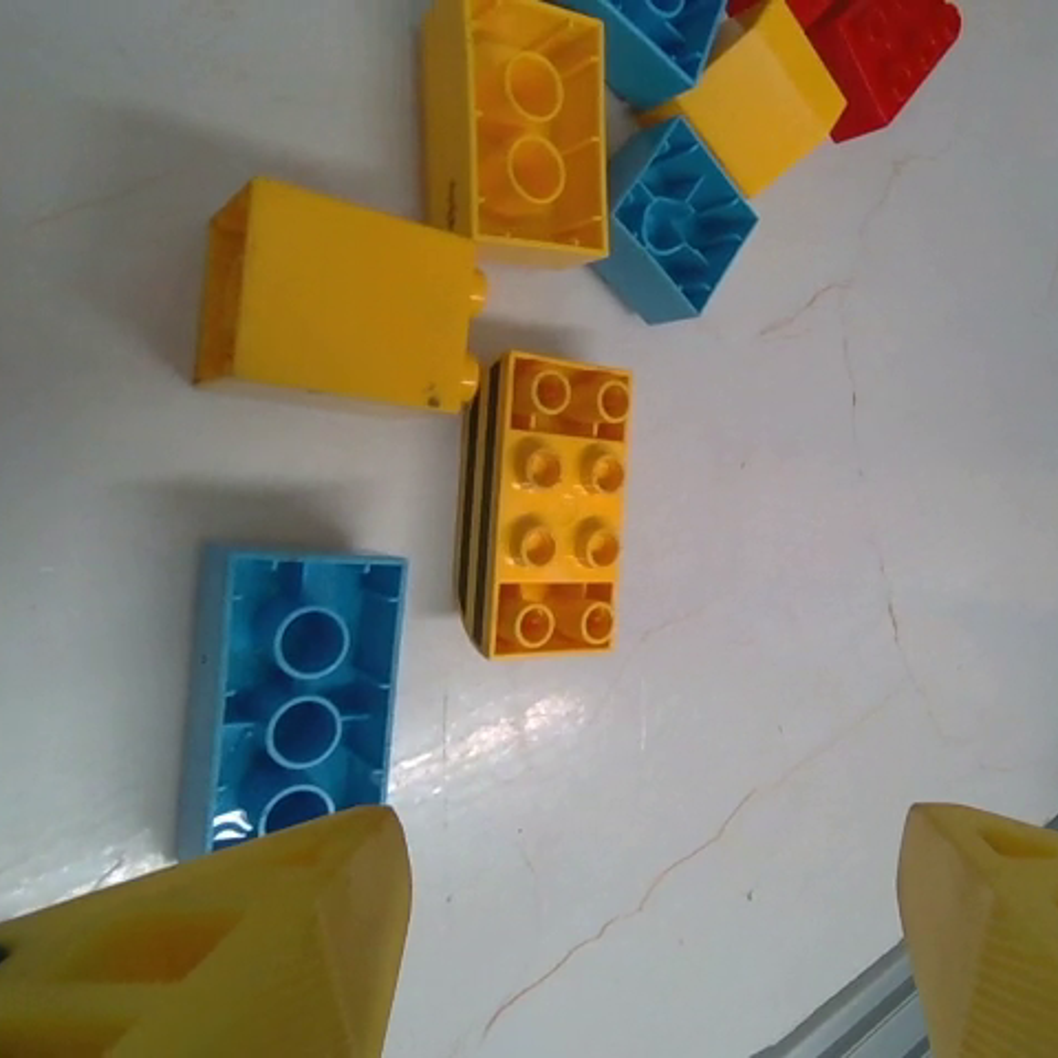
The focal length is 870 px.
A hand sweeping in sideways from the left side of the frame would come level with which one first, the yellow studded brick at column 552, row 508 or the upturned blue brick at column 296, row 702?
The upturned blue brick

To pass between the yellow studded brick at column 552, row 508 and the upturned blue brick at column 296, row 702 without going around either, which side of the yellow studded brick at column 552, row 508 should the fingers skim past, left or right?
Left

